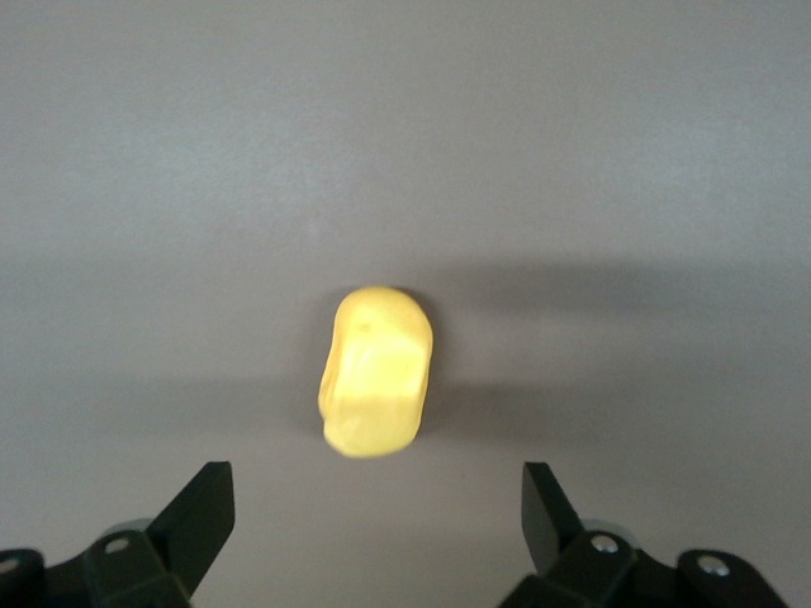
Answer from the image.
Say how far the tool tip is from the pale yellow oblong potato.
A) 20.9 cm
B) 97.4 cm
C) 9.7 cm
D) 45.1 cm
C)
